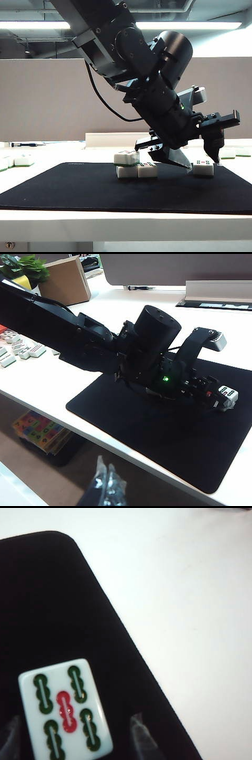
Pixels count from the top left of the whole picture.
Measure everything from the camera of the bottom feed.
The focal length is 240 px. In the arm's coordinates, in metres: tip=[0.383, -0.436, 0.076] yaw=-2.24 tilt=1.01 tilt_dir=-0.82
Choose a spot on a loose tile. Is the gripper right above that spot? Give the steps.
Loose tile: at (65, 711)
Going straight down, the gripper lands at: (70, 732)
Error right in the image ≈ -0.004 m
Error up in the image ≈ 0.008 m
Image right, in the arm's axes = (cos(yaw), sin(yaw)) = (cos(-2.24), sin(-2.24)) = (-0.620, -0.784)
Image up, in the arm's axes = (-sin(yaw), cos(yaw)) = (0.784, -0.620)
Move = error right * image right + error up * image up = -0.004 * (-0.620, -0.784) + 0.008 * (0.784, -0.620) = (0.009, -0.002) m
New position = tip + move = (0.383, -0.436) + (0.009, -0.002) = (0.392, -0.438) m
Length of the move = sqrt(0.009^2 + (-0.002)^2) = 0.009 m
Lined up (within 0.02 m)? 0.009 < 0.02, so yes
